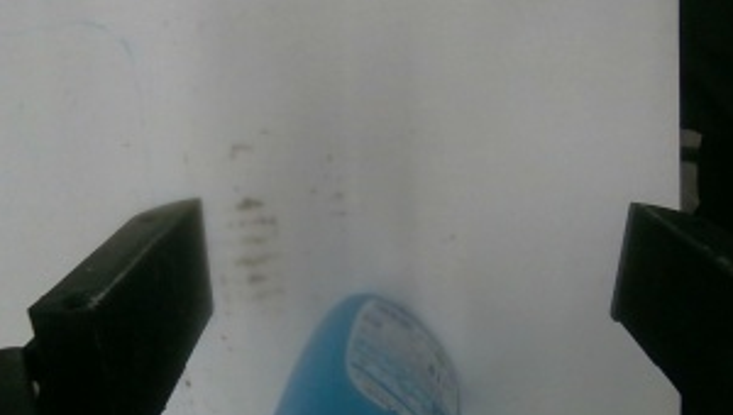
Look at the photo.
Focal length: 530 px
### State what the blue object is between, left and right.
The two dark gripper fingers

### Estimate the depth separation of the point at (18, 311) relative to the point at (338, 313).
Roughly 66 millimetres.

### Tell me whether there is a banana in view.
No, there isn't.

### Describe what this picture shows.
A blue object with a whitish patch on it sits between two dark gripper fingers, against a pale surface with brownish smudges.

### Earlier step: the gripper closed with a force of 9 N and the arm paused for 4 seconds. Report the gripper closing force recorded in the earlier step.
9 N

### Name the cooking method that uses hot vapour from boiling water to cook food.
Steaming

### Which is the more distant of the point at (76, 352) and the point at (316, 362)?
The point at (316, 362) is deeper.

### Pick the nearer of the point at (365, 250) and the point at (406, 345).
The nearer one is the point at (406, 345).

